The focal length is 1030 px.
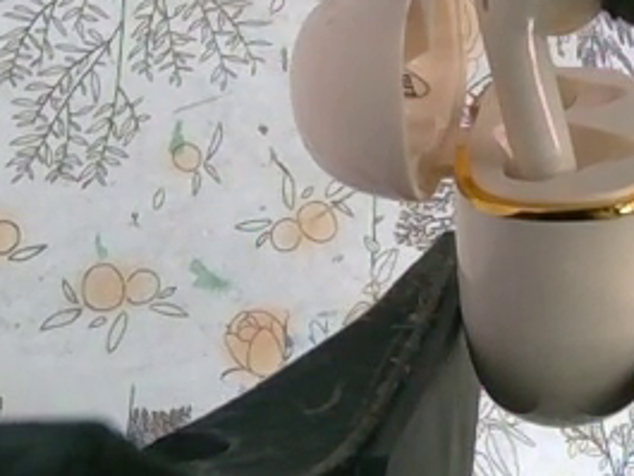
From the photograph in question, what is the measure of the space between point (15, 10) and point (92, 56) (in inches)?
0.96

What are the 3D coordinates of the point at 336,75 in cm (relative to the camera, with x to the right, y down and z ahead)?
(0.2, -1.6, 10.0)

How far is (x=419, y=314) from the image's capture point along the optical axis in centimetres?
10.8

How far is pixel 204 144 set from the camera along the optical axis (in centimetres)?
31.9

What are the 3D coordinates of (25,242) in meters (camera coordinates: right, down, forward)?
(-0.076, 0.000, 0.307)

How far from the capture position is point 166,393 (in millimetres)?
304

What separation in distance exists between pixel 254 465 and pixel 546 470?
10.14 inches

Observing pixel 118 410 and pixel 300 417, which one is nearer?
pixel 300 417

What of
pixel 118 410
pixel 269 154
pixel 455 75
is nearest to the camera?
pixel 455 75

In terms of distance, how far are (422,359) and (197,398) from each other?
8.41 inches

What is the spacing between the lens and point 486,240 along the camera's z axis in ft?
0.322

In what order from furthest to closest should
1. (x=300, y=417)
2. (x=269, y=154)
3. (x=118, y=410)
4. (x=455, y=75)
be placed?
(x=269, y=154) > (x=118, y=410) > (x=455, y=75) > (x=300, y=417)

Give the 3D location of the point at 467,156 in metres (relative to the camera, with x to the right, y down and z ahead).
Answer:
(0.015, -0.008, 0.102)

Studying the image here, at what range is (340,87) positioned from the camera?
100mm

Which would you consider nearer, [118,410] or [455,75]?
[455,75]

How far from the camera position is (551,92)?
99 mm

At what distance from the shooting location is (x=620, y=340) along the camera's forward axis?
0.330 feet

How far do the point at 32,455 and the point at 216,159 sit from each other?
0.283m

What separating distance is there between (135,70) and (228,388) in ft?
0.318

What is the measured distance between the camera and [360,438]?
0.078 metres

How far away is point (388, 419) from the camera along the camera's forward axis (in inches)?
3.28

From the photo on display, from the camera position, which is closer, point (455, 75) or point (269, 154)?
point (455, 75)
